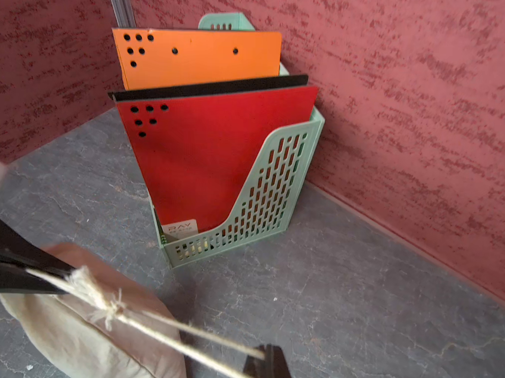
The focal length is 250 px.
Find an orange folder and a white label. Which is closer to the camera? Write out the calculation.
Orange folder: at (166, 58), depth ≈ 36.0 cm
White label: at (181, 230), depth ≈ 45.7 cm
Depths: 36.0 < 45.7
Answer: orange folder
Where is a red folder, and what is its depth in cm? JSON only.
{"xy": [196, 137], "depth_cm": 31.2}
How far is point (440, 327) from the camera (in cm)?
49.4
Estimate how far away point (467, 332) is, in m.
0.495
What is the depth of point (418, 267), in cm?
55.9
